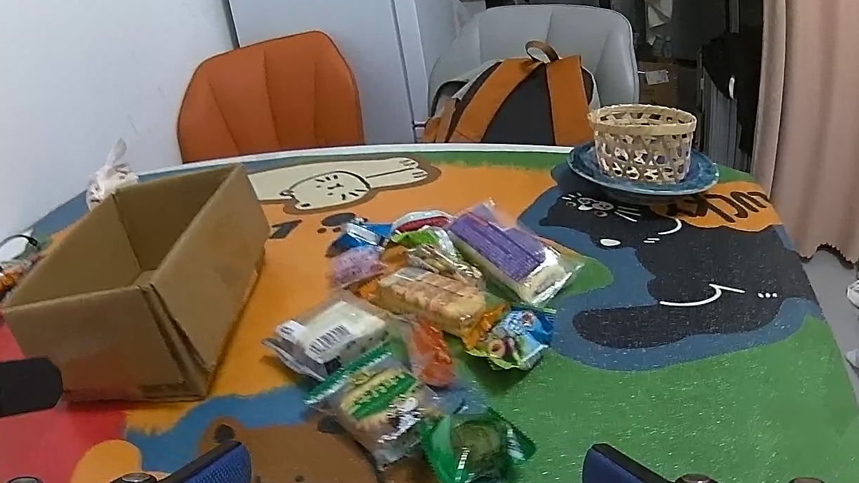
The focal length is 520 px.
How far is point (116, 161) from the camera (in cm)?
72.4
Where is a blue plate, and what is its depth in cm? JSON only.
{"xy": [706, 178], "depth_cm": 45.2}
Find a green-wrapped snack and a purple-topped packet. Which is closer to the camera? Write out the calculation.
Green-wrapped snack: at (472, 444), depth ≈ 24.5 cm
Purple-topped packet: at (504, 255), depth ≈ 38.7 cm
Comparison: 24.5 < 38.7
Closer to the camera: green-wrapped snack
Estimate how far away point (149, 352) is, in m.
0.310
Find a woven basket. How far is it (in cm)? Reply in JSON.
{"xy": [641, 143], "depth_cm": 43.6}
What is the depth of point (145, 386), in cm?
33.0
